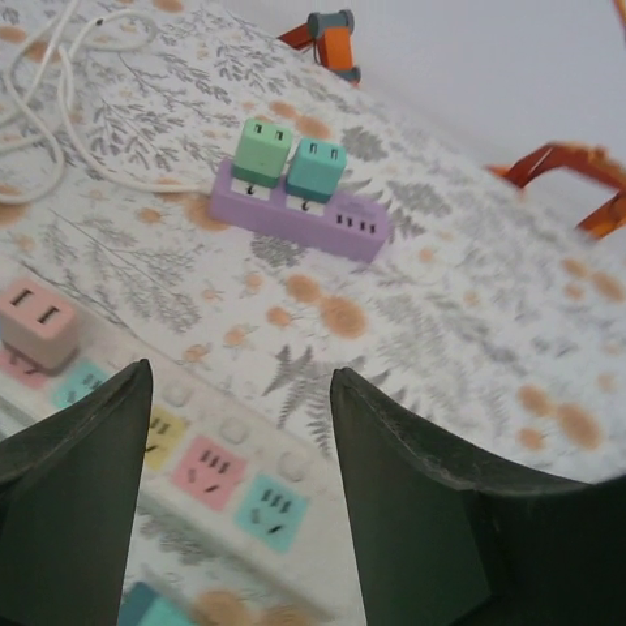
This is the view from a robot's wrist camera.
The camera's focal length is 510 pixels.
Mirror the photo across its vertical centre line. From the white power strip, which way is the pink plug at (x=37, y=320) now, right or left? Return JSON.
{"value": "right"}
If this photo were flipped top-to-bottom, which side of the white power strip would the pink plug at (x=37, y=320) be on: left or right? Return JSON.
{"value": "left"}
